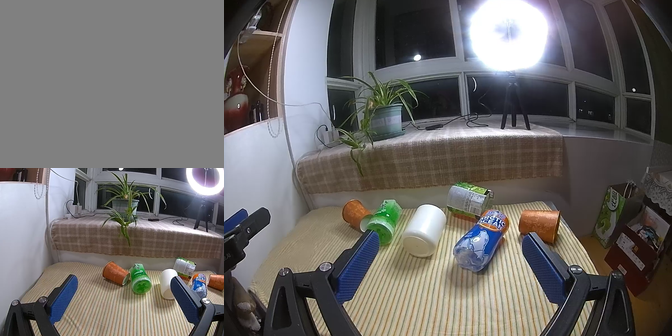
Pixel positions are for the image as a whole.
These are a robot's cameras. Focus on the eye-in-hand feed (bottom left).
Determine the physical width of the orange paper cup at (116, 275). ~2.4 inches
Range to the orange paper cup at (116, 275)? ~15.2 inches
